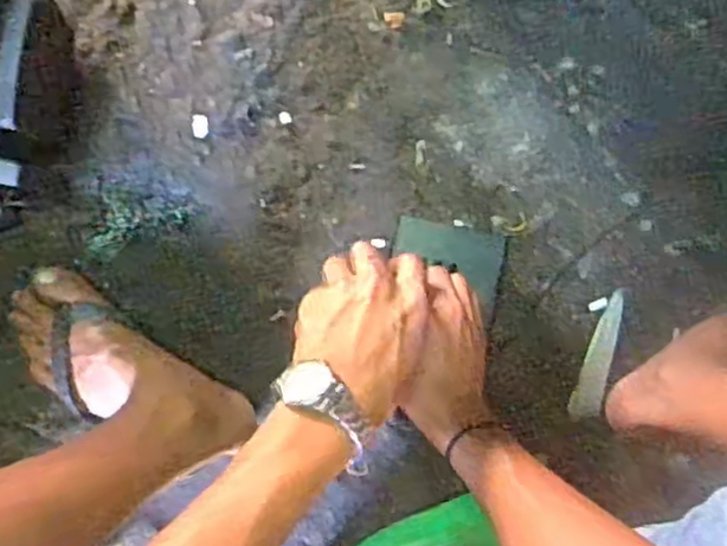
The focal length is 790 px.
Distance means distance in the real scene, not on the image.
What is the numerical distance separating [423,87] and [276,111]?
149 millimetres

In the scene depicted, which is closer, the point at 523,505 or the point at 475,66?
the point at 523,505

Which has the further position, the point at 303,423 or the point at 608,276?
the point at 608,276

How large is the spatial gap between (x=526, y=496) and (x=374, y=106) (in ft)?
1.427

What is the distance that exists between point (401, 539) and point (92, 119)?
0.490m

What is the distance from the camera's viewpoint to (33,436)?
0.798 meters

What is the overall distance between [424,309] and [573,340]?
1.139ft

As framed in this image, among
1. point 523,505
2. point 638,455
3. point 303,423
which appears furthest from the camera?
point 638,455

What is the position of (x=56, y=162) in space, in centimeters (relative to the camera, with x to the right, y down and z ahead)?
(-28.7, -10.4, 78.3)

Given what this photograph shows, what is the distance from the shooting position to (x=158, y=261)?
81.1cm

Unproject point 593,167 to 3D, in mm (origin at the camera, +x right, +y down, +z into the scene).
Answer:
(242, -110, 806)

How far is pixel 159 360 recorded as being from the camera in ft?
2.370

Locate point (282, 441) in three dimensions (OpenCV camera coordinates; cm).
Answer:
(-4.5, 9.5, 45.0)

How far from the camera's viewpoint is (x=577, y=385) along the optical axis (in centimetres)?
79.8

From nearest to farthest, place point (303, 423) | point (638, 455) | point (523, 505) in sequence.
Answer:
point (303, 423) → point (523, 505) → point (638, 455)

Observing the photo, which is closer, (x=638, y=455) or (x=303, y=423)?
(x=303, y=423)

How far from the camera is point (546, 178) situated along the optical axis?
805mm

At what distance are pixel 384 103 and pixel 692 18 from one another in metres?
0.344

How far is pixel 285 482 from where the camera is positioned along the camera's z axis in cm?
44.0

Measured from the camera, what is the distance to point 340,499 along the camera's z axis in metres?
0.804

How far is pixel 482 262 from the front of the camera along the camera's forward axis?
0.699 meters

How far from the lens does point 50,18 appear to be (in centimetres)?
75.5

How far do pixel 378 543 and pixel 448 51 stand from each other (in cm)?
48.5
